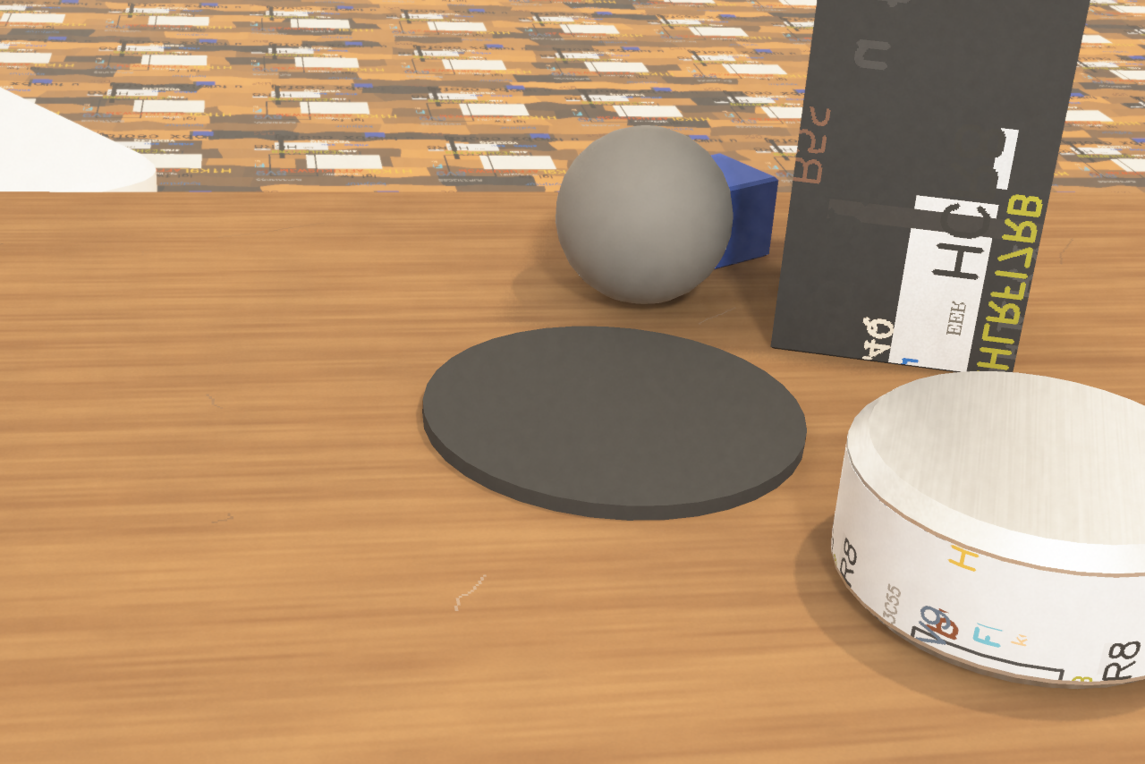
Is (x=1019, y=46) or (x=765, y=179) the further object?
(x=765, y=179)

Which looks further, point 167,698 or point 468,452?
point 468,452

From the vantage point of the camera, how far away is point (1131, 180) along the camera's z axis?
288.7 centimetres

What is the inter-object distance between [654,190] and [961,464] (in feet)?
0.494

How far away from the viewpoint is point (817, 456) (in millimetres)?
424

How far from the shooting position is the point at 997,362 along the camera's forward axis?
0.470m

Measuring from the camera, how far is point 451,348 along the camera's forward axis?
0.466m

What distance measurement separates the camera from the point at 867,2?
1.419ft

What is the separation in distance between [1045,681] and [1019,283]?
0.154 m

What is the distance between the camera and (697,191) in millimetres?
474

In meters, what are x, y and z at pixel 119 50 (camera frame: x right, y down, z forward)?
(-0.870, -0.636, 3.177)

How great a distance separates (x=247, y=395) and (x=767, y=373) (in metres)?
0.141

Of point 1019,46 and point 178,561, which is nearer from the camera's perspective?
point 178,561

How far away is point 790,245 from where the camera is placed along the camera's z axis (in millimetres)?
465

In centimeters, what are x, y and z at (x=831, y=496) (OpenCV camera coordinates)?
(6.3, 2.8, 40.6)

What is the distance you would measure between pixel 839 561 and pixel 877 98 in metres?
0.141

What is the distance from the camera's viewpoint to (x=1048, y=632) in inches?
13.02
